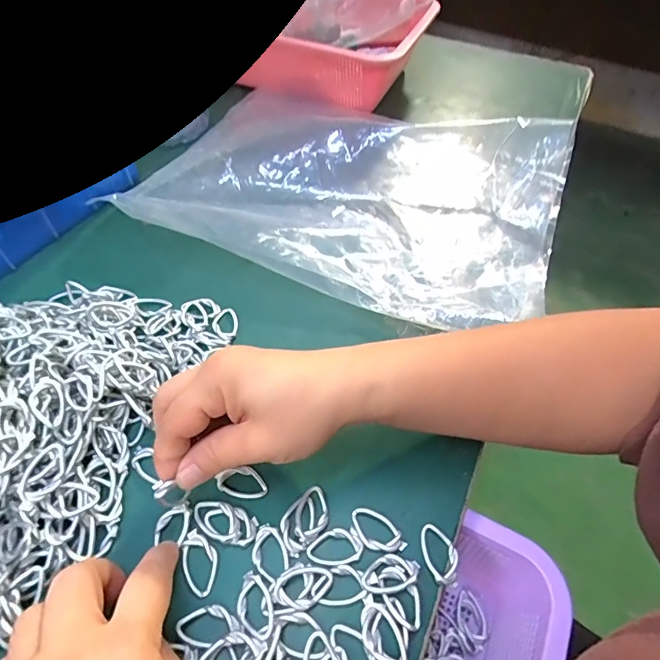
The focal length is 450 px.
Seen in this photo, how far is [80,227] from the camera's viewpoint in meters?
0.416

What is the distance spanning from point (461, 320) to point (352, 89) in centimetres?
32.0

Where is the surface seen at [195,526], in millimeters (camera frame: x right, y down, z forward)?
(-79, 116, 264)

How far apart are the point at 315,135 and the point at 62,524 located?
387 mm

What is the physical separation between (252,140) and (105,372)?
0.932 feet

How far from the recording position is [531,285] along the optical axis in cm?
38.2

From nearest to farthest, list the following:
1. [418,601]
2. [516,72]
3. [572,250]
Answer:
[418,601] → [516,72] → [572,250]

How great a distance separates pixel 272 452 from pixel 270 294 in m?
0.172

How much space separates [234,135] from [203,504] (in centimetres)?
37.3

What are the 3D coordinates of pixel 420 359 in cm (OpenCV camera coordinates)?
(4.9, 1.6, 24.2)

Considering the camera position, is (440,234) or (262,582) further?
(440,234)

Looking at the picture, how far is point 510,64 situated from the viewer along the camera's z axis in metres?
0.621

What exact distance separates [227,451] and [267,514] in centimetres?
6.3

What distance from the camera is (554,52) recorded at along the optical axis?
60.21 inches

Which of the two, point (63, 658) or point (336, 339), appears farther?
point (336, 339)

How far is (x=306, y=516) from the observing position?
0.270 m

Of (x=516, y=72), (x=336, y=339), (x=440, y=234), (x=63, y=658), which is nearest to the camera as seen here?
(x=63, y=658)

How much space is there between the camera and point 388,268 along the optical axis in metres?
0.391

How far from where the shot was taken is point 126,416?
0.298 metres

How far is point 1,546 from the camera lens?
241mm

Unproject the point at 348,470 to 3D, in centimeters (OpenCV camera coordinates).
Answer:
(1.2, 9.1, 29.1)

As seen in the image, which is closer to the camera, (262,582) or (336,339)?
(262,582)

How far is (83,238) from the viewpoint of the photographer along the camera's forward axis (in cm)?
40.5
